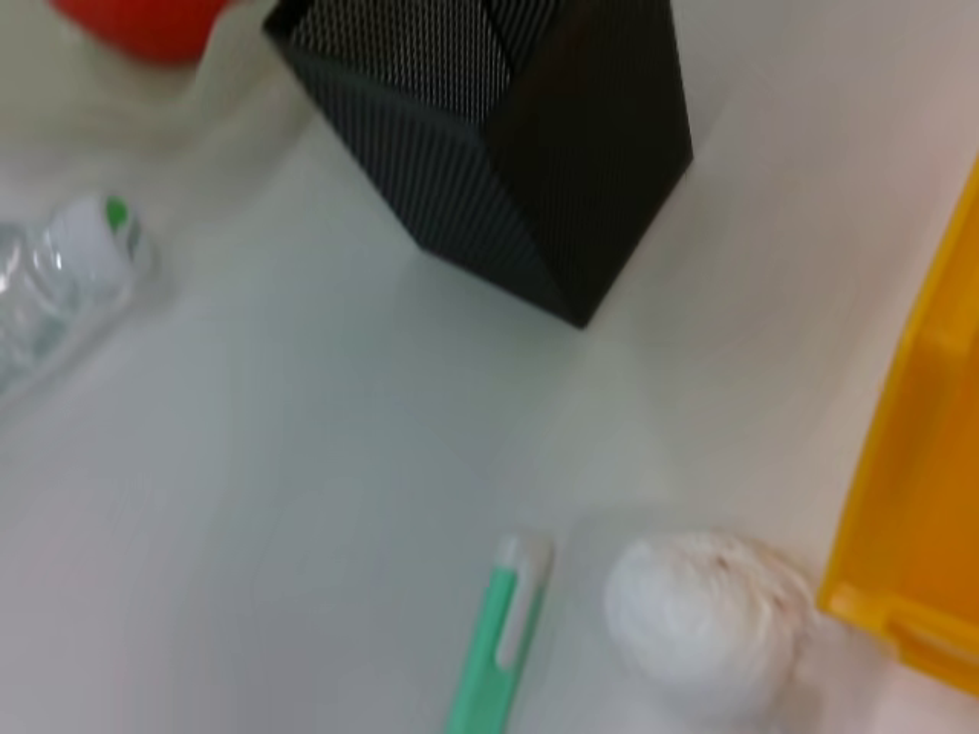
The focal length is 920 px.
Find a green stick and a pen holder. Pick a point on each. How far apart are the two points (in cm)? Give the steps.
Green stick: pixel (500, 643), depth: about 26.9 cm
Pen holder: pixel (507, 139), depth: about 21.2 cm
Gap across the image: about 13.2 cm
Depth gap = 26.9 - 21.2 = 5.7 cm
Total distance = sqrt(gap across the image^2 + depth gap^2) = sqrt(13.2^2 + 5.7^2) = 14.4 cm
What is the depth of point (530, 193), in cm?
23.1
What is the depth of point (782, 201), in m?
0.295
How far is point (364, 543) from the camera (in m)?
0.293
